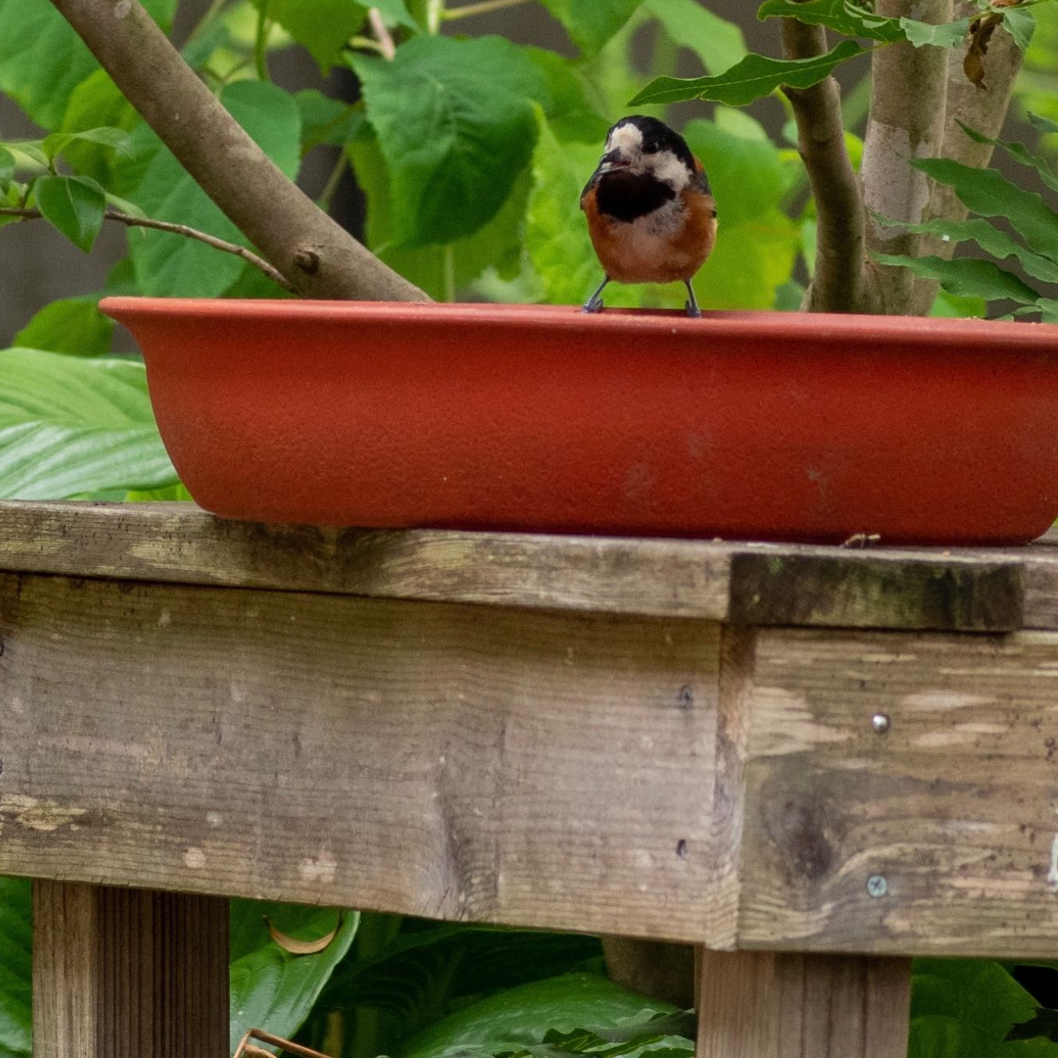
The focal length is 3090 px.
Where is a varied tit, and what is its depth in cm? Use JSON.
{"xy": [649, 209], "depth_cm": 146.1}
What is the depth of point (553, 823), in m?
1.318
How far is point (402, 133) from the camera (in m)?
2.048
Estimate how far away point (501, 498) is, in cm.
135.0
